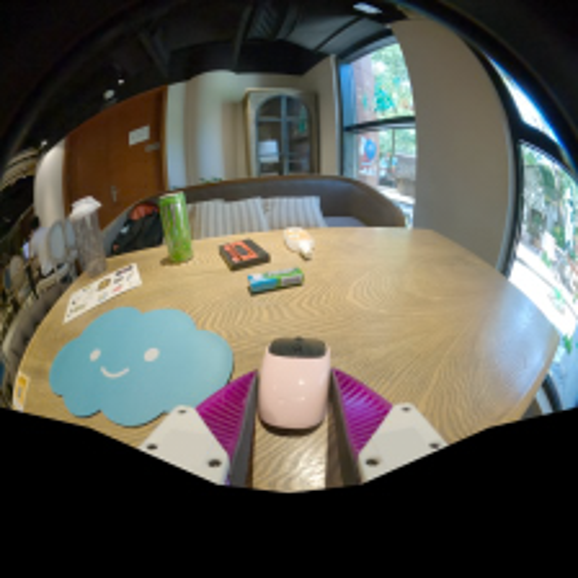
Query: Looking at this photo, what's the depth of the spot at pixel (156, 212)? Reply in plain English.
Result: From the lens, the spot at pixel (156, 212) is about 4.3 feet away.
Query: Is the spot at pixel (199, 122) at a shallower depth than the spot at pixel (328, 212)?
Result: nope
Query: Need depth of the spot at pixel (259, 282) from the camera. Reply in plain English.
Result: The camera sees the spot at pixel (259, 282) at a depth of 1.1 feet.
